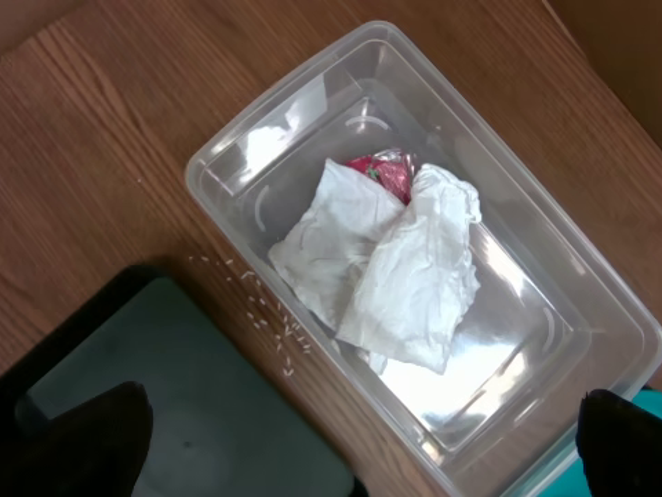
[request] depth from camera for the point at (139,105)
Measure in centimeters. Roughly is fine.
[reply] about 42 centimeters
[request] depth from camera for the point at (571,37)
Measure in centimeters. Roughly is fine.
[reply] about 43 centimeters
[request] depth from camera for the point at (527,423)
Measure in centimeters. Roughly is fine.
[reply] about 38 centimeters
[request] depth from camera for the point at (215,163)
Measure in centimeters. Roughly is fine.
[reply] about 32 centimeters
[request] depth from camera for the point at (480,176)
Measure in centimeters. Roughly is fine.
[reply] about 36 centimeters
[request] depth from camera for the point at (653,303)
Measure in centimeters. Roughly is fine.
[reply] about 40 centimeters
